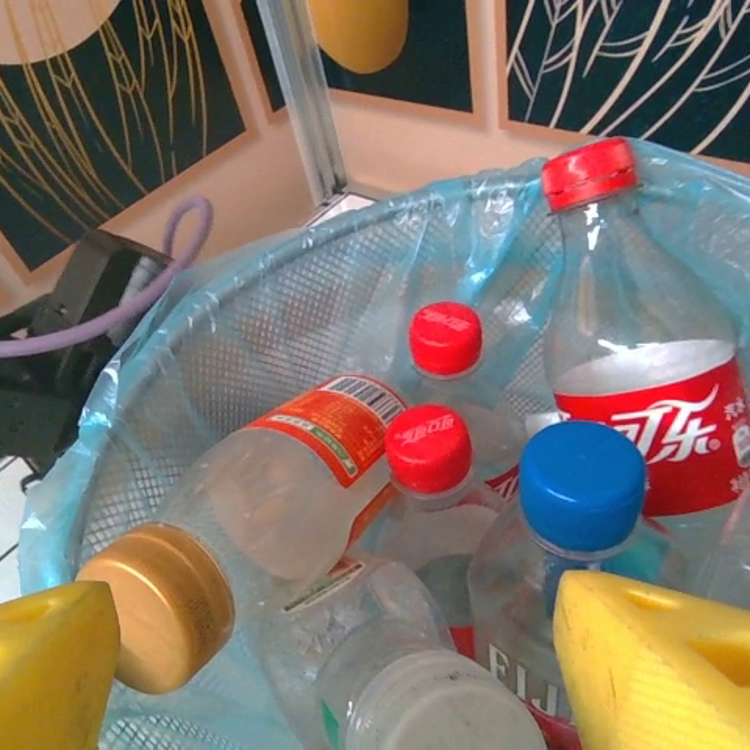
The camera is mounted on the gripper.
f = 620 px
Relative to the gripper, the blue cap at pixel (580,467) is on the right.
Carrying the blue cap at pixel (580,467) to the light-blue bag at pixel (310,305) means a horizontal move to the left in the frame.
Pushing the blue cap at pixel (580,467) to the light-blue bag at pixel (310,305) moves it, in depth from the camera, farther
